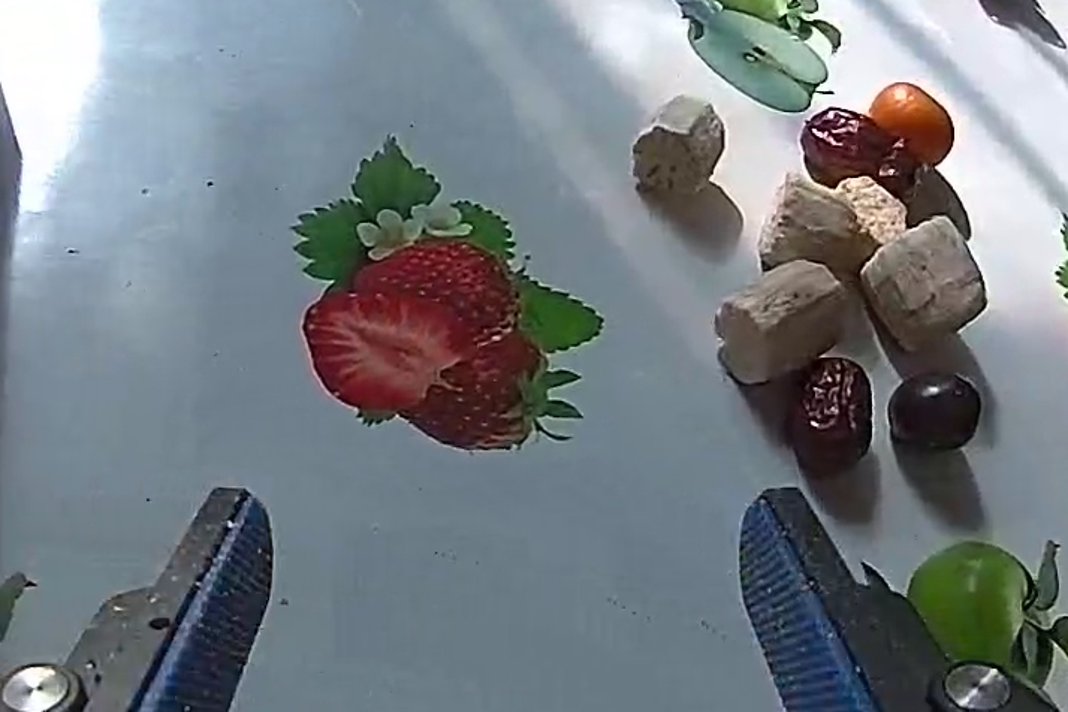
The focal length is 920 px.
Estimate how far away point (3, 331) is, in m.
0.20
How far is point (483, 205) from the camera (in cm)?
25.3
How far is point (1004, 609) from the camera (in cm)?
20.8
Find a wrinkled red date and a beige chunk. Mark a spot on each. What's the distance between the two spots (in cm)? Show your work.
Wrinkled red date: pixel (830, 425), depth ≈ 21.4 cm
Beige chunk: pixel (790, 316), depth ≈ 22.1 cm
Gap in the image plane ≈ 2.8 cm
Depth gap = 22.1 - 21.4 = 0.7 cm
Distance = sqrt(gap in the image plane^2 + depth gap^2) = sqrt(2.8^2 + 0.7^2) = 2.9 cm
